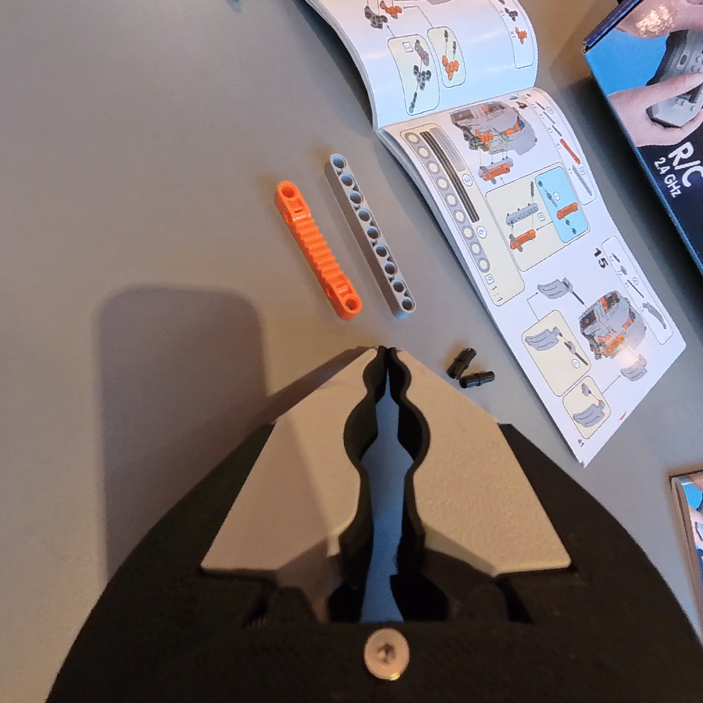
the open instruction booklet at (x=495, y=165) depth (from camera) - 19.6 centimeters
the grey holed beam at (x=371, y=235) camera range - 16.6 centimeters
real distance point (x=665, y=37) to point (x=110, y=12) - 25.7 centimeters
